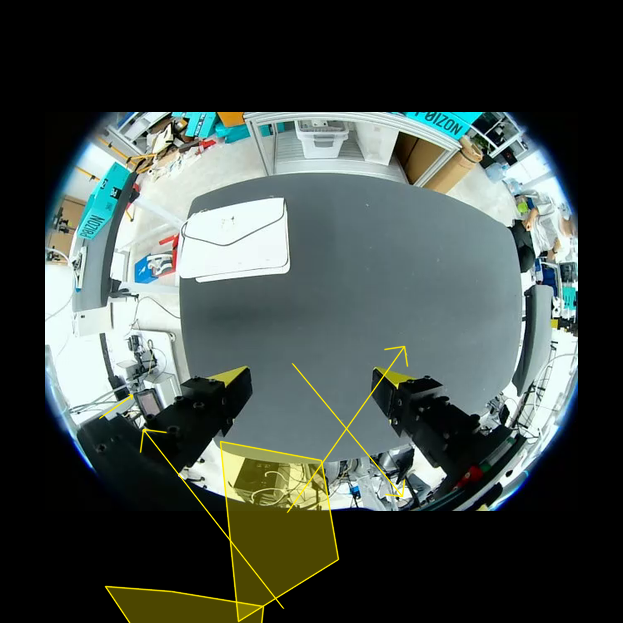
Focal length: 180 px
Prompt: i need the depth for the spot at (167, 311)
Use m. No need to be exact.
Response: 0.98 metres

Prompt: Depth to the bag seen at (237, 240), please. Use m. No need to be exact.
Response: 0.25 metres

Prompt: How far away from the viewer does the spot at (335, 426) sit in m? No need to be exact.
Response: 0.32 metres

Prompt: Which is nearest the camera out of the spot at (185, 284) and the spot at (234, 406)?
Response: the spot at (234, 406)

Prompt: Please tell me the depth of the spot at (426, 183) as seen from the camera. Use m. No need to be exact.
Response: 0.75 metres

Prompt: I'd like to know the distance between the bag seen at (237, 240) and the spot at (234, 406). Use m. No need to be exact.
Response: 0.25 metres

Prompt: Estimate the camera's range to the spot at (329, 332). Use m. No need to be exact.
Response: 0.32 metres

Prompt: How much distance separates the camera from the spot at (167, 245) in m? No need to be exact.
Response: 0.87 metres

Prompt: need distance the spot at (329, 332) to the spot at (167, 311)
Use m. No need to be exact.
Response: 1.28 metres

